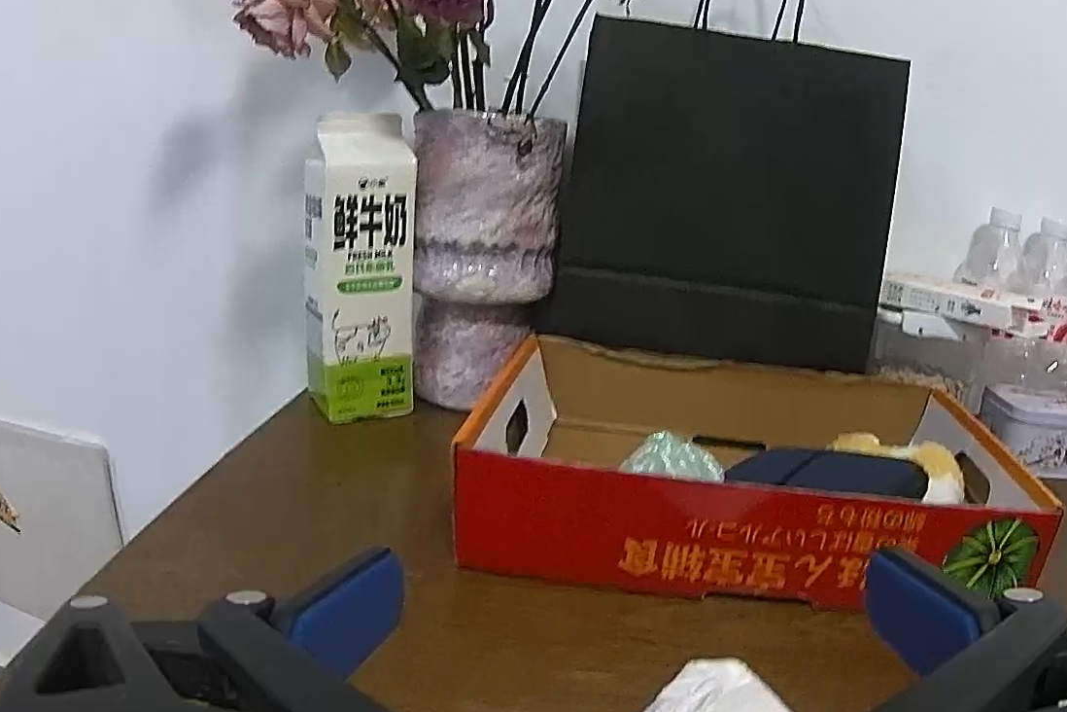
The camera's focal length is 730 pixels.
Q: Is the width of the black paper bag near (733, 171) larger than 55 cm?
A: No
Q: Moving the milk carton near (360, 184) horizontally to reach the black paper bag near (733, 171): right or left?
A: Right
